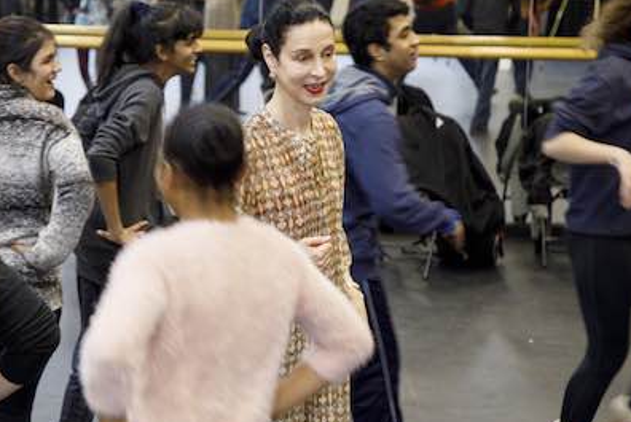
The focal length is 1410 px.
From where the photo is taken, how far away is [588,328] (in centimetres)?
419

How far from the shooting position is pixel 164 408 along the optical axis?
2.12 metres

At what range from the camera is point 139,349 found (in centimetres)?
204

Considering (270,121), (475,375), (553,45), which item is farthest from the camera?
(553,45)

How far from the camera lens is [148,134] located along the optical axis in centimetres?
393

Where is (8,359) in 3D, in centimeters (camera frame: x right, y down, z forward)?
(-56, 27, 256)

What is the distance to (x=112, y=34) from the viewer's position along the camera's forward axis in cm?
398

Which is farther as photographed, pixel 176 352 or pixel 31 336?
pixel 31 336

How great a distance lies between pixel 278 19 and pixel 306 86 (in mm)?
205

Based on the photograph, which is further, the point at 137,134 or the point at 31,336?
the point at 137,134

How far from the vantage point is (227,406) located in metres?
2.15

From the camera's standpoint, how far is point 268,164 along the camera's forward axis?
2.87 m

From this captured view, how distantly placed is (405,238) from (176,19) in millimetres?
4052

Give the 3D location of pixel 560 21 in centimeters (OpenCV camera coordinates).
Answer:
(149, -116, 871)

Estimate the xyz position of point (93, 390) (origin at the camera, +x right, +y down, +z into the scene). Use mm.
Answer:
(-329, 267, 2079)

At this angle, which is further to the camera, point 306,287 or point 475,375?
point 475,375

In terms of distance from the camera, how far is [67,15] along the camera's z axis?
8.77m

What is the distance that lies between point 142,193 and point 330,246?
4.14 feet

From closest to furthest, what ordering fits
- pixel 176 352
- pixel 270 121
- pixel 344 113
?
pixel 176 352 → pixel 270 121 → pixel 344 113

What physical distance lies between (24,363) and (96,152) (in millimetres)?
1369

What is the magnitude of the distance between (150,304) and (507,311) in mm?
4566

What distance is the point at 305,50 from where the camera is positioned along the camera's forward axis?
2987 mm

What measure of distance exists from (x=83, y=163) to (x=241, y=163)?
130 centimetres
